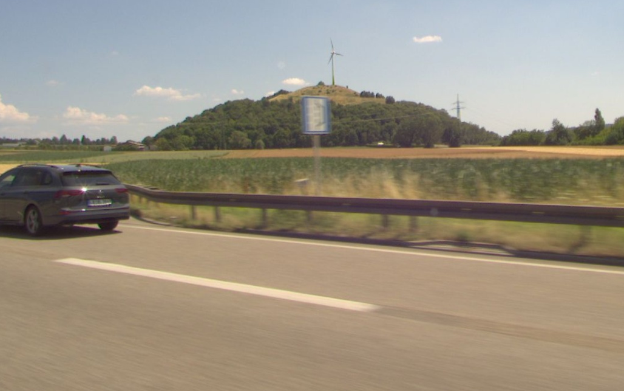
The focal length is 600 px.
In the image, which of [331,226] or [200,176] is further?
[200,176]

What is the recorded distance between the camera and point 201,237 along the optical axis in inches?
503

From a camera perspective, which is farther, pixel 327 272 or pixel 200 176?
pixel 200 176

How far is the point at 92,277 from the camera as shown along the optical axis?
8709 millimetres

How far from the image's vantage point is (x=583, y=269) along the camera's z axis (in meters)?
8.13

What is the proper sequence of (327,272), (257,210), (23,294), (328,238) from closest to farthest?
(23,294) < (327,272) < (328,238) < (257,210)

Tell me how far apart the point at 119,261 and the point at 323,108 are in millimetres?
5967

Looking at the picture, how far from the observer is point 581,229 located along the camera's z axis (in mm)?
10369

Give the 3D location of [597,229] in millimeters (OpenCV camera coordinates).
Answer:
(5202, 627, 10262)

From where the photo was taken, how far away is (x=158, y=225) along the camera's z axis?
15229mm

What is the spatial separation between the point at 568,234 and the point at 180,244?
279 inches

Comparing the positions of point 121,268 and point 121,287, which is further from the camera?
point 121,268

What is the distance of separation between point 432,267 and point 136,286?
395cm

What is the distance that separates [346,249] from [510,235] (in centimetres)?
296

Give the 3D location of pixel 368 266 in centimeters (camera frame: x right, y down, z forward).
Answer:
(85, 101, 886)

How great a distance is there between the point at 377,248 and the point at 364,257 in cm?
98

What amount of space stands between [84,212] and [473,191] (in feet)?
41.4

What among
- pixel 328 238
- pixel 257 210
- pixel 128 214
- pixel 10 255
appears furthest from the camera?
pixel 257 210

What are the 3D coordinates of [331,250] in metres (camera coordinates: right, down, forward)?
(0.37, 0.91, 10.46)

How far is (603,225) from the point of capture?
8.59 metres

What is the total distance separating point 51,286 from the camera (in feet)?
26.6

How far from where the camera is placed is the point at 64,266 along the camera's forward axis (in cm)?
964

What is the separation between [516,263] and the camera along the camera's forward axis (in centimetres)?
874
